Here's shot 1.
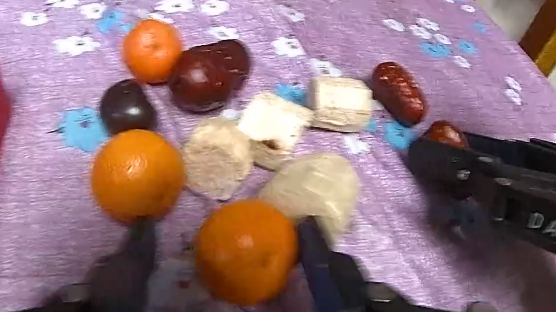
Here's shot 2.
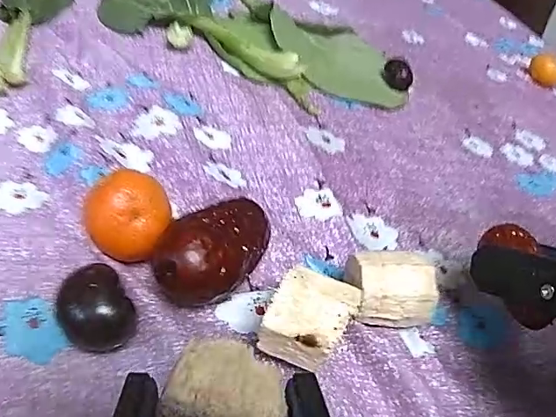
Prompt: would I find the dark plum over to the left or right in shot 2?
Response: Left

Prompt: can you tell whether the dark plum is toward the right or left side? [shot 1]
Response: Left

